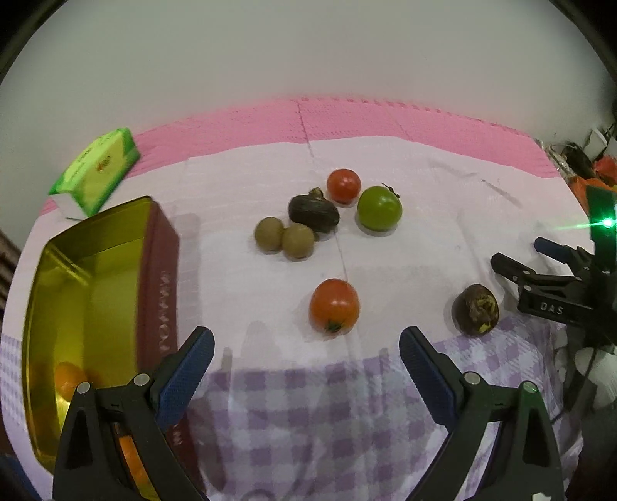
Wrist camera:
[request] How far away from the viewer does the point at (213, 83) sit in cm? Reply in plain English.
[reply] Its depth is about 28 centimetres.
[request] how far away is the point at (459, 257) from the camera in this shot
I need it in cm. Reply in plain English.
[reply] The camera is 18 centimetres from the point at (459, 257).
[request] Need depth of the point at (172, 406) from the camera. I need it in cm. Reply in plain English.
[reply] 6 centimetres, roughly.
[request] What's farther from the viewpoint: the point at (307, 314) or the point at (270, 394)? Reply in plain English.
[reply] The point at (307, 314), I'd say.
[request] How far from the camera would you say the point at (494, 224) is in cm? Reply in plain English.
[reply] Depth: 20 centimetres.
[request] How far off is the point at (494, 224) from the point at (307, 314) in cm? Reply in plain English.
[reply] Approximately 23 centimetres.
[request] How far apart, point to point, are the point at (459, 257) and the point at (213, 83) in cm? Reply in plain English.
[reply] About 42 centimetres apart.
